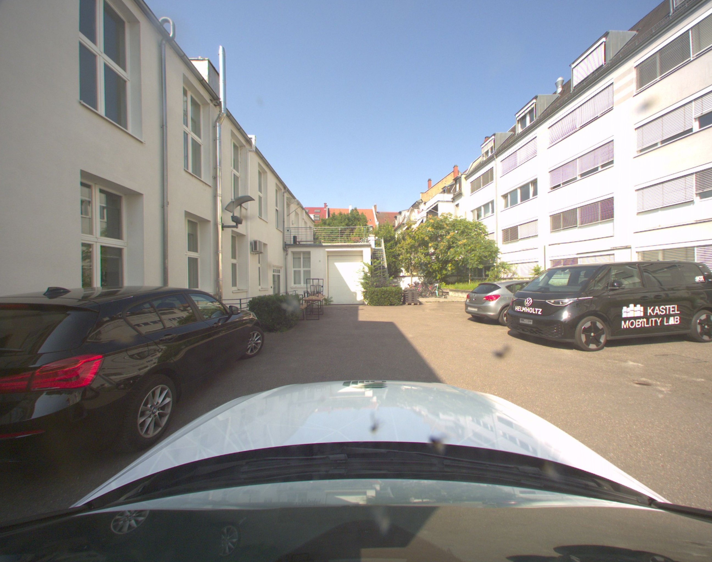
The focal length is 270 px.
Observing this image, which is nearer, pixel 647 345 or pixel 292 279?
pixel 647 345

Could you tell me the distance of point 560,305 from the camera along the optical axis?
5.78m

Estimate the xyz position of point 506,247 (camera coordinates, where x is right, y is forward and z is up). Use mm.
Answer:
(12833, 23561, 2742)

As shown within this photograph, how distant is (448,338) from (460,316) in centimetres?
463

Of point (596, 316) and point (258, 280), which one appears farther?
point (258, 280)

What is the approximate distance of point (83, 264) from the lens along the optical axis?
15.7 ft

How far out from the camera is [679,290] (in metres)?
5.98

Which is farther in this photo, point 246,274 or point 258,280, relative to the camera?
point 258,280

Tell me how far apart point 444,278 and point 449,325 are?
18.7 m

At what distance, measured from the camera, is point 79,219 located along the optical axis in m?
4.74

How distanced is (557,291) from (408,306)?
371 inches

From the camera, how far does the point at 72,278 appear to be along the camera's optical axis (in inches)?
181

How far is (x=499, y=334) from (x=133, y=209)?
9.60 meters

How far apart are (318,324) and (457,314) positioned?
19.8ft

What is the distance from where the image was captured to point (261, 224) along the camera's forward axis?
536 inches

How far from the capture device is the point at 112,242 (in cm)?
577

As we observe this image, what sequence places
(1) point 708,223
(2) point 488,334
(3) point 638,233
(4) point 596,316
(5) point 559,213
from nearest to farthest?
1. (4) point 596,316
2. (2) point 488,334
3. (1) point 708,223
4. (3) point 638,233
5. (5) point 559,213

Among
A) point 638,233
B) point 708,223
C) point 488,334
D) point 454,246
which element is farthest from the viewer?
point 454,246

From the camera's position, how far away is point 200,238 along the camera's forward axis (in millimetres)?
8979

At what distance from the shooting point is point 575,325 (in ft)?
18.3

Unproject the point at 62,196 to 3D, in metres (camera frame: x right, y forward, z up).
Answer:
(-5.02, 4.48, 1.38)

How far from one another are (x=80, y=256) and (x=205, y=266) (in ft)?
14.0

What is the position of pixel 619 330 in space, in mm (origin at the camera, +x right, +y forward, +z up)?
(5540, 5708, -1077)
